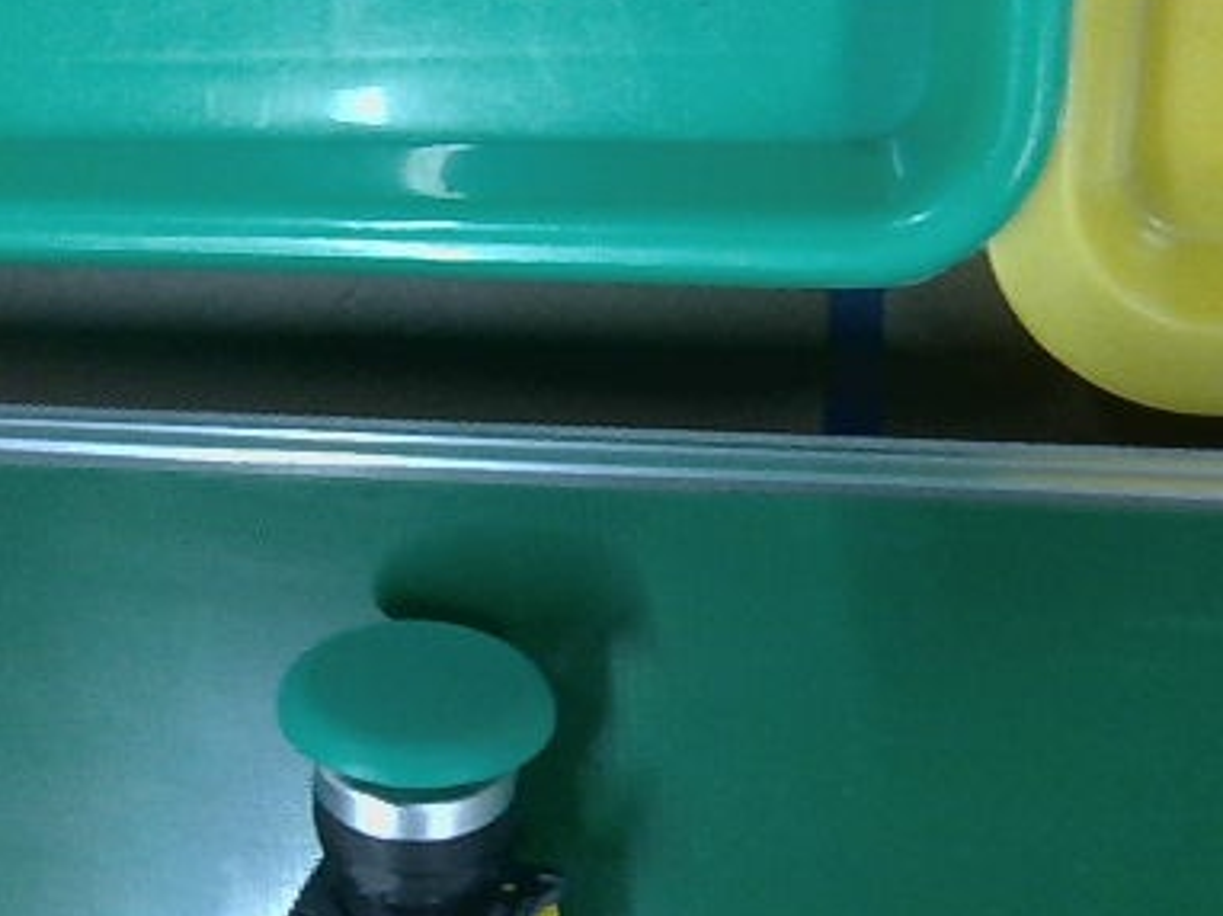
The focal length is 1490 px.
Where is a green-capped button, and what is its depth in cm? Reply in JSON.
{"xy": [401, 706], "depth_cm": 21.4}
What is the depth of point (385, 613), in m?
0.228
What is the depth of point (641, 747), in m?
0.226
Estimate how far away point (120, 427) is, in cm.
23.4
